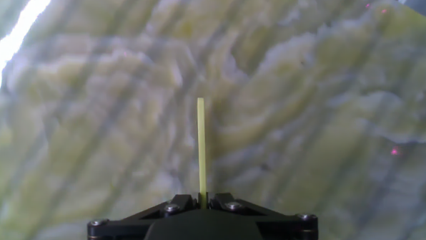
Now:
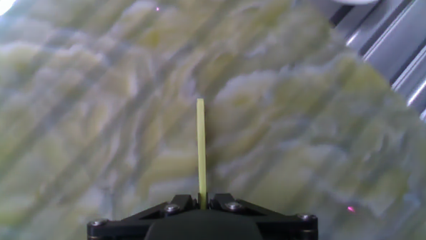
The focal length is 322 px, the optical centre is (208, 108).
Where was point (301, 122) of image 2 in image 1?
[348, 77]
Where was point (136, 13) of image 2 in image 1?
[166, 5]
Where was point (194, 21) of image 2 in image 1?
[222, 0]
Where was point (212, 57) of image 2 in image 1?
[247, 32]
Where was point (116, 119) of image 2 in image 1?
[168, 109]
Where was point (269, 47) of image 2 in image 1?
[301, 10]
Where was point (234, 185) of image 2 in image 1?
[290, 148]
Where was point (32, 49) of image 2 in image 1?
[78, 62]
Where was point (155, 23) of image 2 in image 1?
[186, 10]
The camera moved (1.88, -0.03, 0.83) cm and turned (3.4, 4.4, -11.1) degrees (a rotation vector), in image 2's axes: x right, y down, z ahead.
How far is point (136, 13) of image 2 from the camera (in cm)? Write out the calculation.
Same point in image 1: (166, 5)
Lens distortion: small
With the camera's turn undone = (166, 5) rotated by (-3.4, -4.4, 11.1) degrees = (160, 16)
Shift in x = 160 − 136 = 24 px
Pixels from centre = 160 − 208 = -48 px
Depth = (focal length × move right − pixels from centre × move ahead) ÷ shift = (322 × 1.88 − (-48) × 0.83) ÷ 24 = (605.36 − (-39.84)) ÷ 24 = 645.2 ÷ 24 = 26.9 cm
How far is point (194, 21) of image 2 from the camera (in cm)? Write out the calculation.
Same point in image 1: (222, 0)
Lens distortion: small
With the camera's turn undone = (222, 0) rotated by (-3.4, -4.4, 11.1) degrees = (216, 23)
Shift in x = 216 − 194 = 22 px
Pixels from centre = 216 − 208 = 8 px
Depth = (focal length × move right − pixels from centre × move ahead) ÷ shift = (322 × 1.88 − 8 × 0.83) ÷ 22 = (605.36 − 6.64) ÷ 22 = 598.72 ÷ 22 = 27.2 cm
